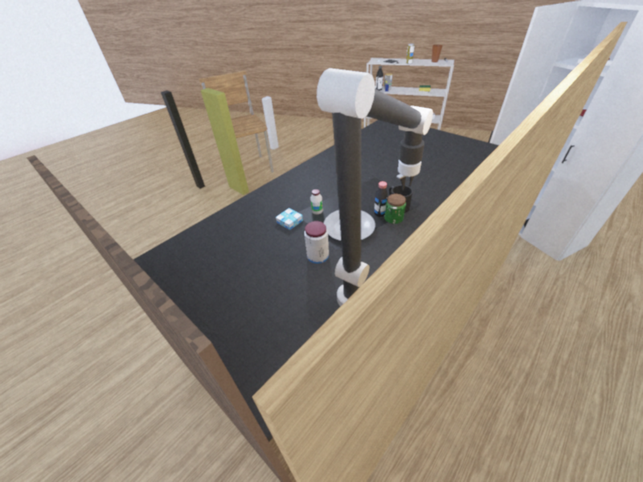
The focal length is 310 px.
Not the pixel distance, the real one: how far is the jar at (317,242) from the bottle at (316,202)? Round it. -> 1 foot
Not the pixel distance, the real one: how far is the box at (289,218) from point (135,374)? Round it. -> 4 feet
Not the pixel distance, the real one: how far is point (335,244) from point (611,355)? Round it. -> 5 feet
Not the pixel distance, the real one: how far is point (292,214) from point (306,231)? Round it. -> 1 foot
